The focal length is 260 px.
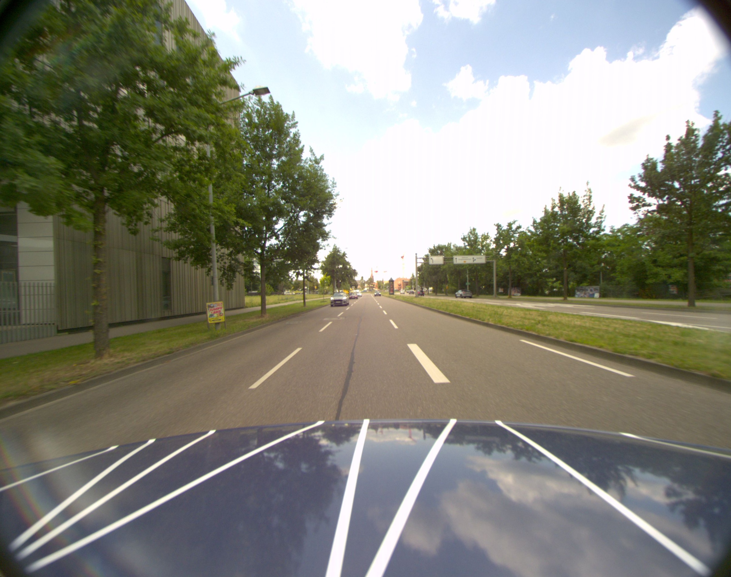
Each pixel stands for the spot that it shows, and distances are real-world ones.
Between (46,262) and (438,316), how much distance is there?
58.0 feet

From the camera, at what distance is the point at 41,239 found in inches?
425

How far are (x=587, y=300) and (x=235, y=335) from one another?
28282mm

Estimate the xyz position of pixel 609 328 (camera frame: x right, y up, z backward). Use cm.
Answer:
(708, -107, -748)

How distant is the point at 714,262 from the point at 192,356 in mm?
39919

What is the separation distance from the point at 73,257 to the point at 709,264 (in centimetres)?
4600

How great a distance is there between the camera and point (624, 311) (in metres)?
14.2

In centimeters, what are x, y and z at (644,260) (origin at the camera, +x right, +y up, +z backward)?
(3058, 340, -2830)

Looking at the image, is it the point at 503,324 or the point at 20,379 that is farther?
the point at 503,324

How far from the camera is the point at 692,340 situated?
227 inches

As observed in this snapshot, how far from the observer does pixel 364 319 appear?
14.4 m

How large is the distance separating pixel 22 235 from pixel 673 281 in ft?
157

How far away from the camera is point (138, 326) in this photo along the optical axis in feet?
47.3

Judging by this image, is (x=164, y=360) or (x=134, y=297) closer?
(x=164, y=360)

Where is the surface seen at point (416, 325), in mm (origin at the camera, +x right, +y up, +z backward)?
(2051, -1416, -10641)

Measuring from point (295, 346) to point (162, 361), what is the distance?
332 cm

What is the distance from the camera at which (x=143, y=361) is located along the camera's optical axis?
6243 millimetres

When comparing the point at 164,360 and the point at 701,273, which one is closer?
the point at 164,360

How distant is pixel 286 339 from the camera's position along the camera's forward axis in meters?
9.27

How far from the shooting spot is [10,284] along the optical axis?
10.8m

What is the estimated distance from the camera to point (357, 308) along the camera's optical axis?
23.7 meters

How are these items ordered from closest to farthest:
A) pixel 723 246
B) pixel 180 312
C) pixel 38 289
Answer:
1. pixel 38 289
2. pixel 180 312
3. pixel 723 246

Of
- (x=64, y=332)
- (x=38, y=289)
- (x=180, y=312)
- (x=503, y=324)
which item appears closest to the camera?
(x=503, y=324)
